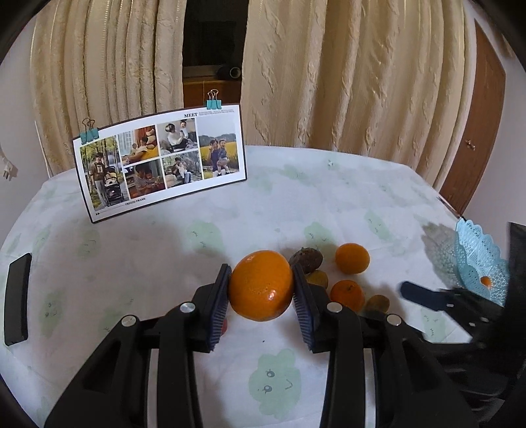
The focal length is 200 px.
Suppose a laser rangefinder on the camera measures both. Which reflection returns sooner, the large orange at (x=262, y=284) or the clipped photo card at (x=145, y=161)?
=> The large orange
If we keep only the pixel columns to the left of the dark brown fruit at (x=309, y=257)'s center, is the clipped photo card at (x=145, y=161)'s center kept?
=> Yes
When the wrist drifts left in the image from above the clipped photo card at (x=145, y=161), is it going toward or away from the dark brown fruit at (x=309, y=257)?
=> Away from
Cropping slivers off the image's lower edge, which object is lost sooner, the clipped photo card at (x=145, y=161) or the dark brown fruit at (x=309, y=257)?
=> The dark brown fruit
